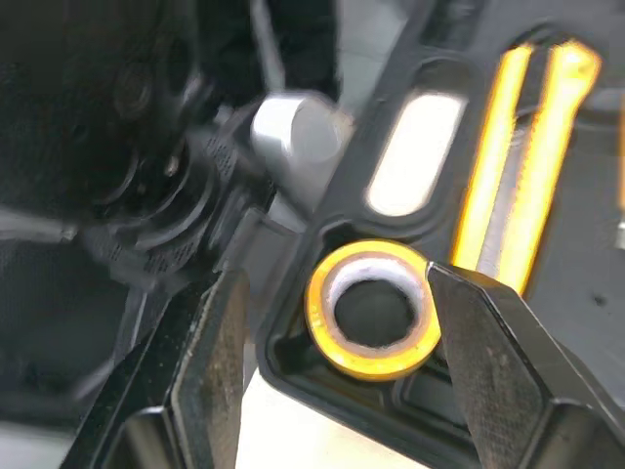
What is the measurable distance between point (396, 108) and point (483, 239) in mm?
70

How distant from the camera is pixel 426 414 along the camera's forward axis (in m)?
0.124

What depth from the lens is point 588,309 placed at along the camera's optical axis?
0.404ft

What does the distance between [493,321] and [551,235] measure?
0.282 feet

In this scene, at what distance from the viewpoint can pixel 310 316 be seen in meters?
0.134

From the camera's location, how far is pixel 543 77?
158mm

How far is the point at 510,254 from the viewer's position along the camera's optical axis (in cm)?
13.3

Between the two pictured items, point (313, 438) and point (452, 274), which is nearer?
point (452, 274)

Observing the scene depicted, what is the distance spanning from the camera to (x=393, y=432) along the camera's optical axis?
0.397ft

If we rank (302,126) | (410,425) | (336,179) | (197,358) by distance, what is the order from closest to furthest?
(197,358) < (410,425) < (336,179) < (302,126)

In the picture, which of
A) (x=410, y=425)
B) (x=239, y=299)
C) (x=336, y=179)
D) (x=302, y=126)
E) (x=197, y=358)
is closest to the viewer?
(x=197, y=358)

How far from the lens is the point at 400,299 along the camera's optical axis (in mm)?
142

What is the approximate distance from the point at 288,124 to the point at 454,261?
231mm

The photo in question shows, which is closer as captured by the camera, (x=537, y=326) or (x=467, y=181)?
(x=537, y=326)

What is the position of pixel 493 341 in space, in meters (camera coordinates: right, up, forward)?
(0.032, -0.019, 0.068)

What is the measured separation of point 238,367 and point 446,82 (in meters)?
0.157

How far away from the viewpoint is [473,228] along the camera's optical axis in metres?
0.141

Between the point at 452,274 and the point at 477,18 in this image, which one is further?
the point at 477,18

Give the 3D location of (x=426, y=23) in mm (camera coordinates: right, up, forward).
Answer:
(52, 99, 178)

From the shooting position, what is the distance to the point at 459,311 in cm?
8.2

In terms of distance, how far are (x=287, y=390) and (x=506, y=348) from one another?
87mm

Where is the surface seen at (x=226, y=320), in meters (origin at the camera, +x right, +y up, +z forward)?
(-0.017, -0.016, 0.073)

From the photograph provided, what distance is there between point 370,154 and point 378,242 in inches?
1.71
